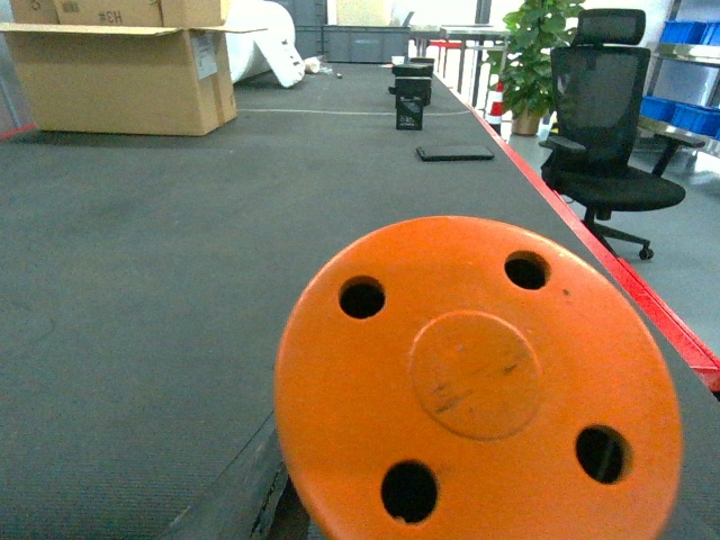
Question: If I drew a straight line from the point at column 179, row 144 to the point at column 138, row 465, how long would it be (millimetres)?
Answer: About 928 millimetres apart.

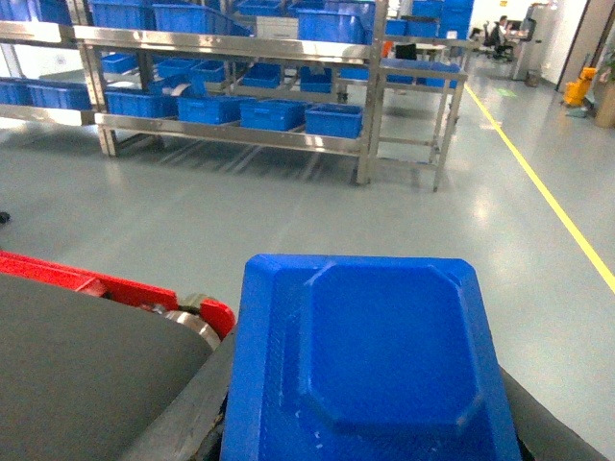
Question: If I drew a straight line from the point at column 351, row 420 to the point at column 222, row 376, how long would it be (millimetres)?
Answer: About 23 millimetres apart.

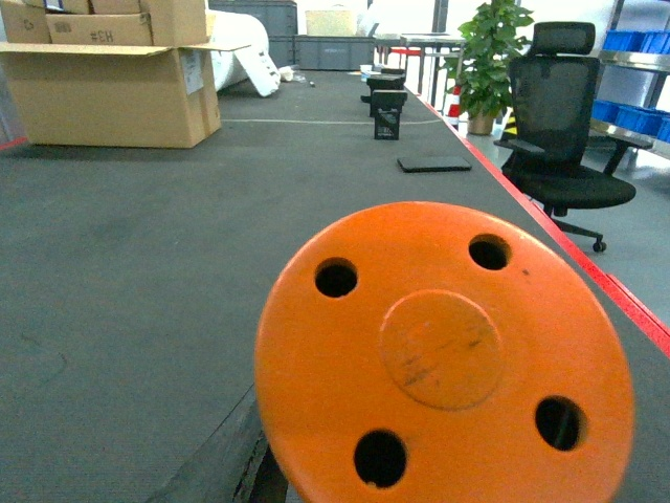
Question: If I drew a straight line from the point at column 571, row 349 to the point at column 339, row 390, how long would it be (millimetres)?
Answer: About 41 millimetres apart.

